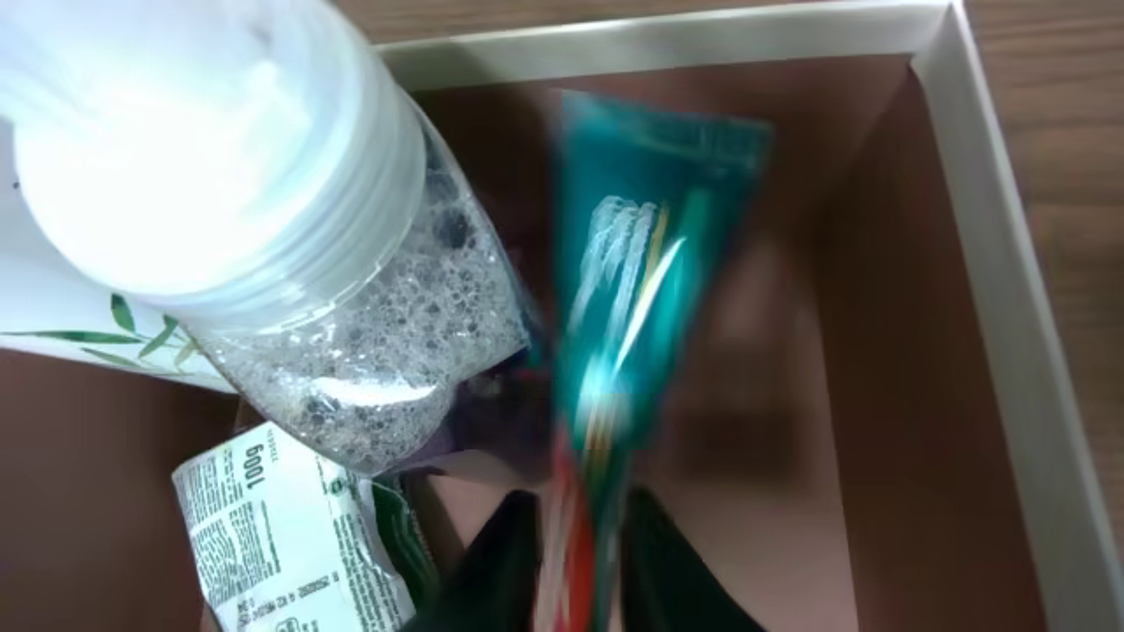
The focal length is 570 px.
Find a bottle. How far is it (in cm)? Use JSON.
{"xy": [243, 181], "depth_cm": 5.6}
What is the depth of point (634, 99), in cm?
11.7
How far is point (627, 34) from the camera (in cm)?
10.4
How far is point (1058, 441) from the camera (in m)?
0.07
